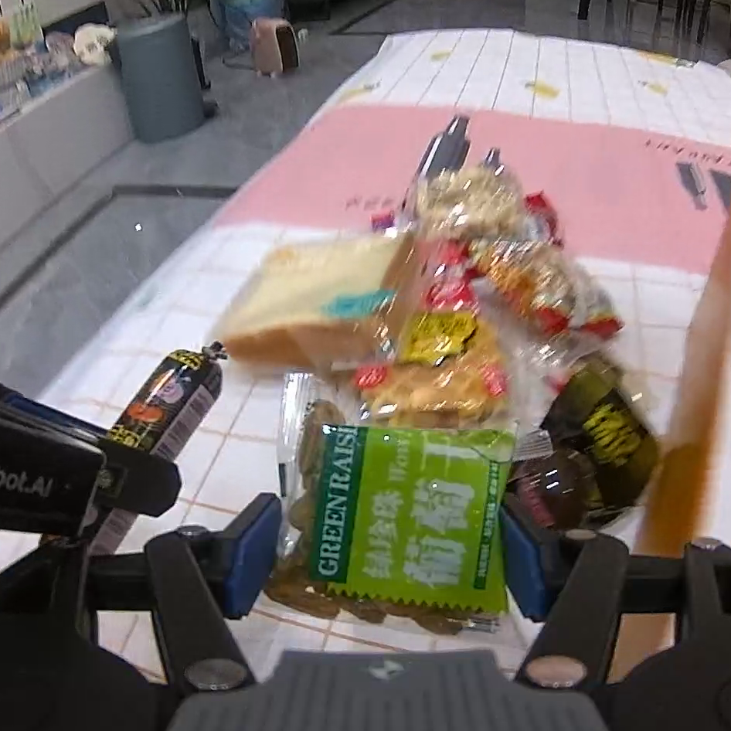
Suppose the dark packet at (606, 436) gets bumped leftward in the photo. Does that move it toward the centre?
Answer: yes
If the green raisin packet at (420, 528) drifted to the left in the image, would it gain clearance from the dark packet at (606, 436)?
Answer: yes
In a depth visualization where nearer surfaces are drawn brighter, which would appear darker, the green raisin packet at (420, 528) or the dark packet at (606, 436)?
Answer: the dark packet
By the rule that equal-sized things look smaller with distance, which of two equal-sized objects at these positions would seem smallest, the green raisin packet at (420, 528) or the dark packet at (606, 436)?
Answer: the dark packet
